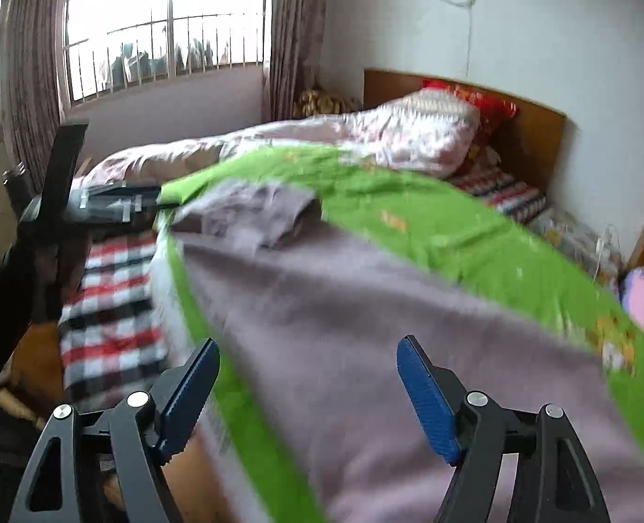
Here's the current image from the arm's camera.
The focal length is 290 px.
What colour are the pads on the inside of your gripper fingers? Blue
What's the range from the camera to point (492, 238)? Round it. ~42 cm.
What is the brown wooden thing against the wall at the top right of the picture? It is the headboard of the bed.
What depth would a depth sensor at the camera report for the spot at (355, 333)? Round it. ~20 cm.
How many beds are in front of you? There is one bed.
